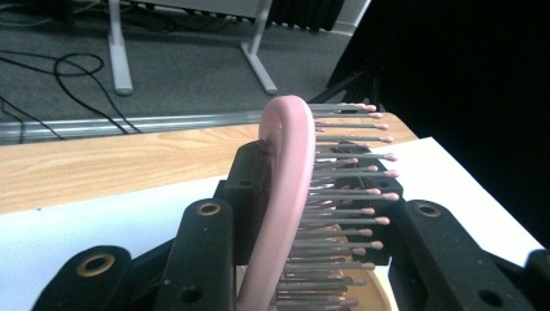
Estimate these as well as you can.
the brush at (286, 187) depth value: 2.5in
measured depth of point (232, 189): 3.1in
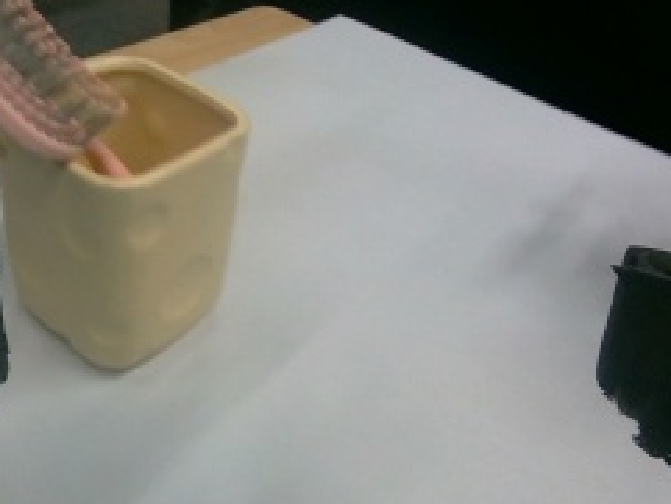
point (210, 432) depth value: 10.1in
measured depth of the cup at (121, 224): 8.0in
